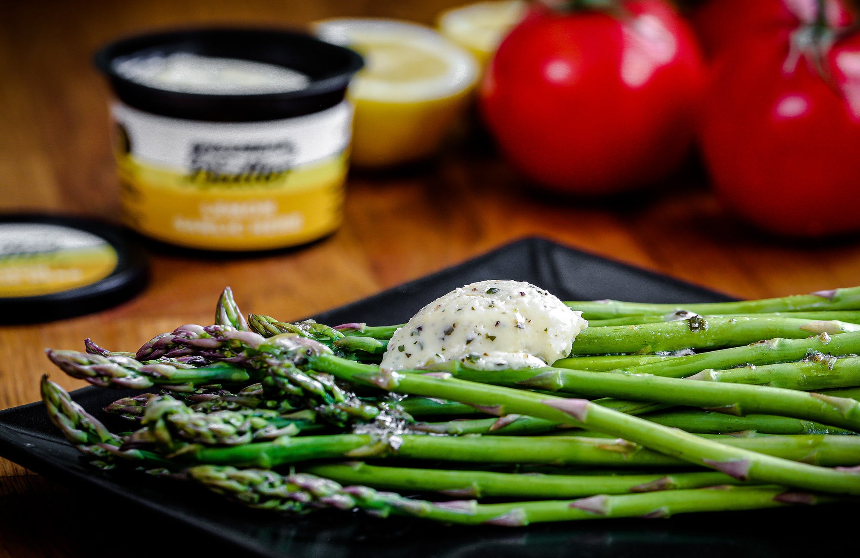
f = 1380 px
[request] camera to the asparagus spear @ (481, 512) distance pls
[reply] 324 millimetres.
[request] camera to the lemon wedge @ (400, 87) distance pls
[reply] 530 millimetres.
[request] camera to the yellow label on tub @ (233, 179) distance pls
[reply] 455 millimetres.
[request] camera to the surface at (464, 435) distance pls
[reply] 338 millimetres.
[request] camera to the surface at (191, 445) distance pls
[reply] 325 millimetres.
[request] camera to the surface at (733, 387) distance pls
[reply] 340 millimetres.
